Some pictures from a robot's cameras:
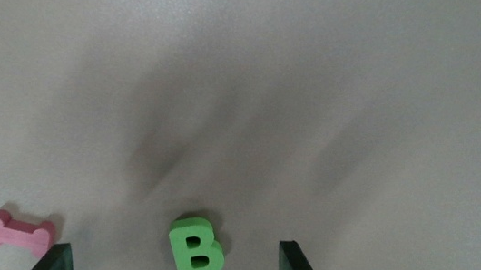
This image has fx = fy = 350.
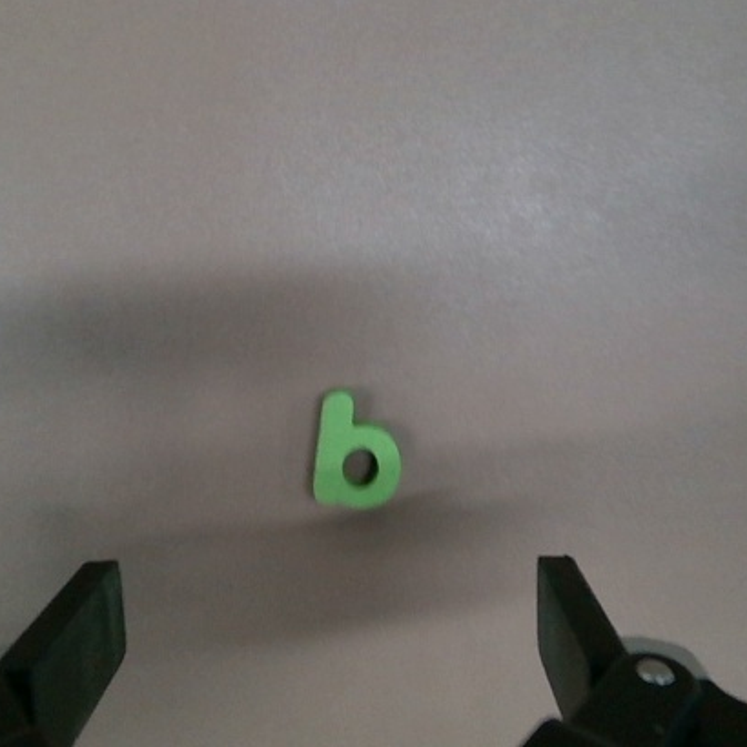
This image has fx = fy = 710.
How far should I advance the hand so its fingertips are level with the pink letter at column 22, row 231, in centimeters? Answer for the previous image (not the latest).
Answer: 1.3 cm
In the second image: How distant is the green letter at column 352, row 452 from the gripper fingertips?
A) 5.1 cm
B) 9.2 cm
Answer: A
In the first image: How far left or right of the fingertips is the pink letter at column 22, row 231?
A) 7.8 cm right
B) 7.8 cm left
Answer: B
